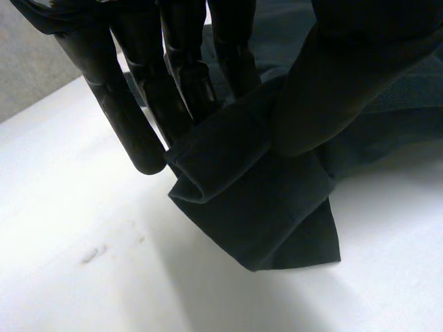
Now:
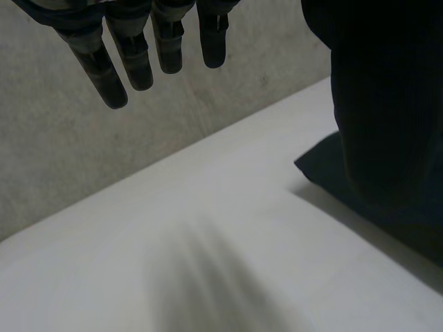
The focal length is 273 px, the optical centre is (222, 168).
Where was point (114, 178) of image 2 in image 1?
[65, 79]
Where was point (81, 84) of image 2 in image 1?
out of view
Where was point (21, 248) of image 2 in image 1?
out of view
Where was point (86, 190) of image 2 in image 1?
[37, 92]
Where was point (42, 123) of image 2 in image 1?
out of view
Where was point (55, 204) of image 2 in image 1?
[8, 108]
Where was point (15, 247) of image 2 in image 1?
out of view
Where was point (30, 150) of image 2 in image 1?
out of view
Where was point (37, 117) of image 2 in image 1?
out of view
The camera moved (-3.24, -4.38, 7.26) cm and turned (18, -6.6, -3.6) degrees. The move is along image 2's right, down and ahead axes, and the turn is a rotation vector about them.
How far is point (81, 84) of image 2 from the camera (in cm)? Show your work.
Same point in image 1: out of view, so can't triangulate
Depth by eye ≈ 58.8 cm
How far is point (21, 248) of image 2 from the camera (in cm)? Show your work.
Same point in image 1: out of view, so can't triangulate
Depth by eye ≈ 51.5 cm
